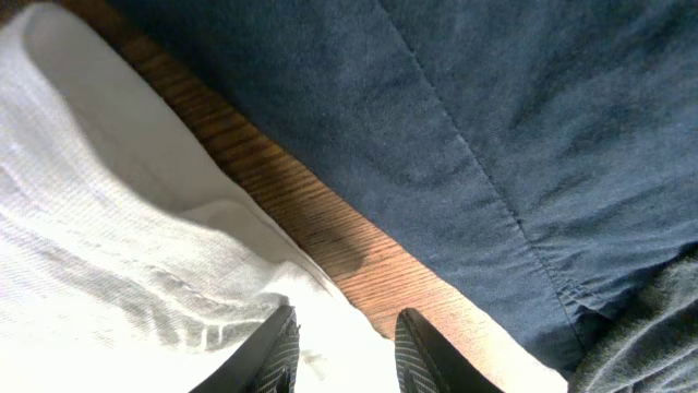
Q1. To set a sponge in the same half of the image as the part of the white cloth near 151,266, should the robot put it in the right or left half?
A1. left

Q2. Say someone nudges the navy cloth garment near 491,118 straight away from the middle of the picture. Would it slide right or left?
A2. right

